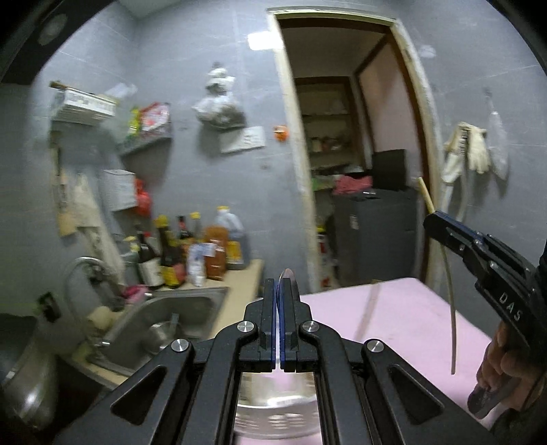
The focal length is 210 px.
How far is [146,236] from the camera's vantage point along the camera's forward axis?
762mm

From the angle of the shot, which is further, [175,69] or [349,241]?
[349,241]

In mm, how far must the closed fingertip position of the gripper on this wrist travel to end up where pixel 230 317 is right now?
441

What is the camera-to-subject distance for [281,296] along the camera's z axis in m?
0.105

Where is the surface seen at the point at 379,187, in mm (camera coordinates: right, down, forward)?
(854, -353, 1531)

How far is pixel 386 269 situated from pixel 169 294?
1.311 metres

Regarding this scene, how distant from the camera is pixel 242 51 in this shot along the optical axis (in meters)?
0.672

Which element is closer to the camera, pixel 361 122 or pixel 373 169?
pixel 373 169

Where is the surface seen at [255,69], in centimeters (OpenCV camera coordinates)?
(-8.1, -68.7, 70.0)

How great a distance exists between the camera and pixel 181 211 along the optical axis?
33.46 inches

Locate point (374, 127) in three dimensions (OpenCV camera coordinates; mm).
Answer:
(922, -962, 1623)

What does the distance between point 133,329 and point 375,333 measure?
0.703 metres

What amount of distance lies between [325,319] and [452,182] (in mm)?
839

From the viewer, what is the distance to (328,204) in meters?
2.111

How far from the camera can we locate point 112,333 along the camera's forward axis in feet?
1.419

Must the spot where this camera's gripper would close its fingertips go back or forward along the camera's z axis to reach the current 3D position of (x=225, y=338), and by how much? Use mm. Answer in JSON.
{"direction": "back", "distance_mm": 61}

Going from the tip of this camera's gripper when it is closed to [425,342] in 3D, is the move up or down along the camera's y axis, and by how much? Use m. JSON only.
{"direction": "down", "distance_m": 0.184}

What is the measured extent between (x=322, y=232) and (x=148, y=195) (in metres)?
1.602

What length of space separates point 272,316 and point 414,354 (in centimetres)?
37.3

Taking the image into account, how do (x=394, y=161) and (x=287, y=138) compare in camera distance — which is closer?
(x=287, y=138)

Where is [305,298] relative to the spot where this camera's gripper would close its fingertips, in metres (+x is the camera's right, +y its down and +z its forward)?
(0.082, 0.144, 0.401)

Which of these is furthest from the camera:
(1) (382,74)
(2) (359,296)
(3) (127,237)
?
(1) (382,74)

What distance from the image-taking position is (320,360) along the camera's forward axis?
0.061 metres

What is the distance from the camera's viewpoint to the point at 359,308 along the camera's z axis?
453 millimetres

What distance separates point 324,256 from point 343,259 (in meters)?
0.241

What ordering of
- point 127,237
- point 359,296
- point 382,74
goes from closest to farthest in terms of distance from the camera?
point 359,296, point 127,237, point 382,74

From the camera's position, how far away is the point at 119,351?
0.404 meters
